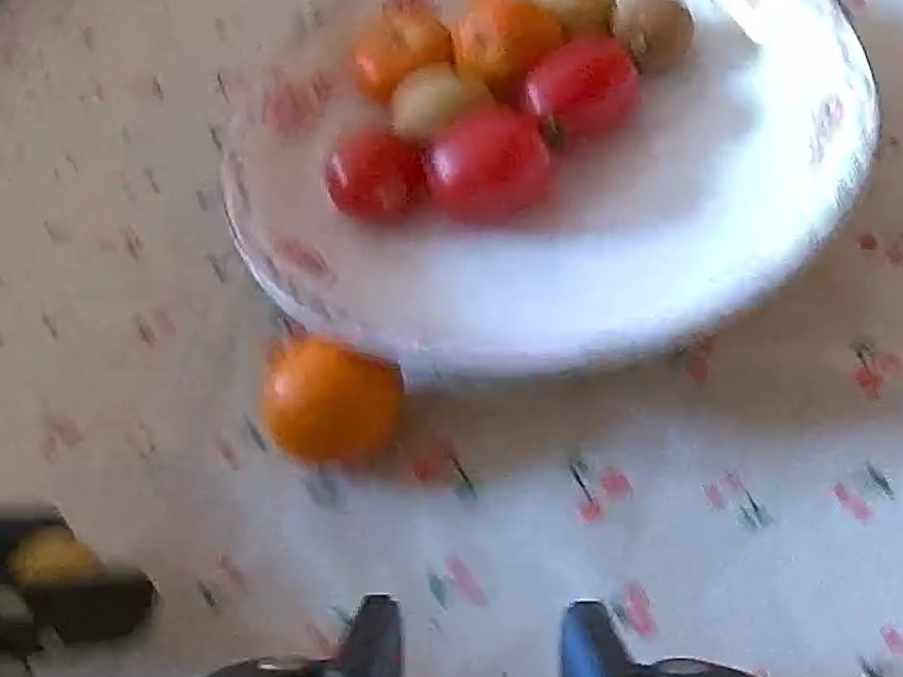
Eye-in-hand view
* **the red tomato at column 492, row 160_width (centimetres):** 3.2
